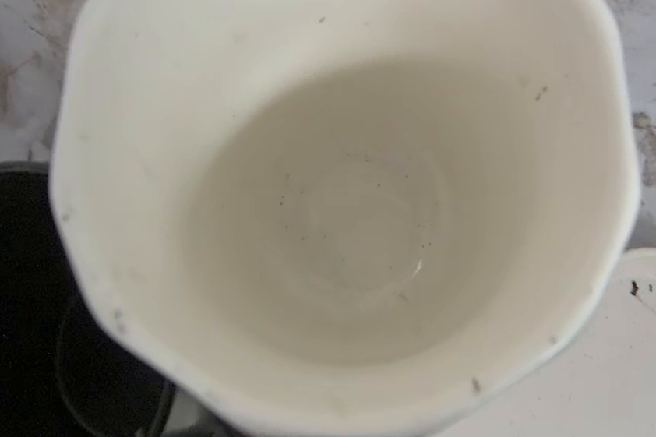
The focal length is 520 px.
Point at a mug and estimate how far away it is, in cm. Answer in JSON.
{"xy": [429, 33], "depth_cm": 10.4}
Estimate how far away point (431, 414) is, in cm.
6.6
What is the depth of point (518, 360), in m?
0.067
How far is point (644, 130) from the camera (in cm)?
22.7
